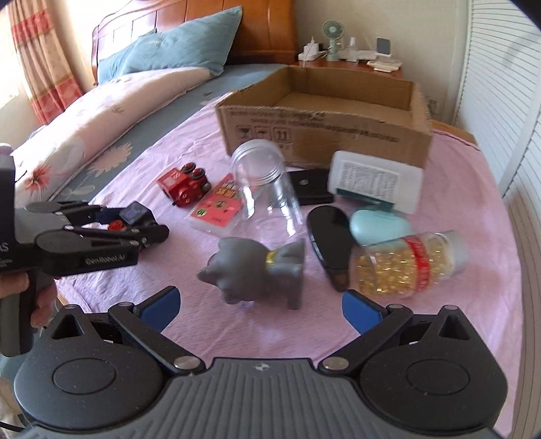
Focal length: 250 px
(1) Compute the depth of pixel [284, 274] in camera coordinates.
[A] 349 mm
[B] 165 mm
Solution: [B] 165 mm
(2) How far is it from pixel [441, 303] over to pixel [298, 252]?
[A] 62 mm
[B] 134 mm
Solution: [B] 134 mm
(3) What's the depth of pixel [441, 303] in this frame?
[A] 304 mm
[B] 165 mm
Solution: [B] 165 mm
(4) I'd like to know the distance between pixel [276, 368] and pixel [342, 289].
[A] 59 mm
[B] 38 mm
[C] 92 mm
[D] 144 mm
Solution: [D] 144 mm
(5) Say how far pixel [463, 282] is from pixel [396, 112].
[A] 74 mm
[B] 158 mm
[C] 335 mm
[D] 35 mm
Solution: [C] 335 mm
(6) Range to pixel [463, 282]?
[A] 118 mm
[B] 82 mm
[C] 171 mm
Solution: [C] 171 mm
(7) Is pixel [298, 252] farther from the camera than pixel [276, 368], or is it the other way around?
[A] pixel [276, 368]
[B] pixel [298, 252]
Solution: [B] pixel [298, 252]
